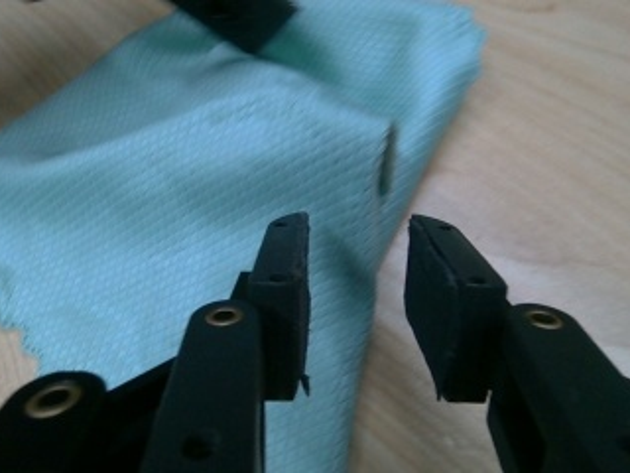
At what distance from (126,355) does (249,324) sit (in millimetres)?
65

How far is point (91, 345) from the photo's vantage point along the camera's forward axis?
0.119 meters

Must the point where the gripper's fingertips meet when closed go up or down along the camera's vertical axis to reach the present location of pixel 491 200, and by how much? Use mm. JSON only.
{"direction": "up", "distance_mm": 19}

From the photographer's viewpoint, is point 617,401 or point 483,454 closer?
point 617,401

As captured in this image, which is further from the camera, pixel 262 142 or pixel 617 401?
pixel 262 142

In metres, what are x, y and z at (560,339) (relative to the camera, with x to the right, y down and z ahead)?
(0.036, 0.015, 0.062)

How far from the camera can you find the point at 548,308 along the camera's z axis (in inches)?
2.74

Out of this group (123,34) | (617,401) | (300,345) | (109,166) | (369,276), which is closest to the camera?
(617,401)

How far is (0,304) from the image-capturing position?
148 millimetres

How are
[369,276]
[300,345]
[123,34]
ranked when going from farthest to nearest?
[123,34], [369,276], [300,345]

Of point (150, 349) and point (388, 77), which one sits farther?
point (388, 77)

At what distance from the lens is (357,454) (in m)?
0.116

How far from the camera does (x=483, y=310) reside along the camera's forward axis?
70 millimetres

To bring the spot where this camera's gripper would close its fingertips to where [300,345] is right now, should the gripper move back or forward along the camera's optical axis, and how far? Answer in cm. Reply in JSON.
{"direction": "back", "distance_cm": 3.8}

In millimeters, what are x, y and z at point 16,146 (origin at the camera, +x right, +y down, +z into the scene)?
(-117, -35, 169)

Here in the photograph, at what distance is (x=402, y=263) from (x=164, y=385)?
90 mm

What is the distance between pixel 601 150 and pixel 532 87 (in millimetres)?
36

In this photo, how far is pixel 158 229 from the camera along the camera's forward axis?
0.132 meters

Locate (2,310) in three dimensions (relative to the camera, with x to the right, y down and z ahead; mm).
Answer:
(-107, 25, 148)

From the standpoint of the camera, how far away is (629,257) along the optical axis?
0.429 ft

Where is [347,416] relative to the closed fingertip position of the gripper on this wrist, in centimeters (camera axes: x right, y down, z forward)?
(-0.2, 4.4, 0.7)

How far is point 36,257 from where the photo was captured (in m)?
0.142

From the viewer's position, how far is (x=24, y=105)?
191 millimetres

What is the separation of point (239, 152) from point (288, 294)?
5.9 centimetres

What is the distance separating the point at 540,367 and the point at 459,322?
16 millimetres

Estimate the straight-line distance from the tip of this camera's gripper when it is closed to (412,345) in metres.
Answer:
0.035

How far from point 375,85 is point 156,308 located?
0.345ft
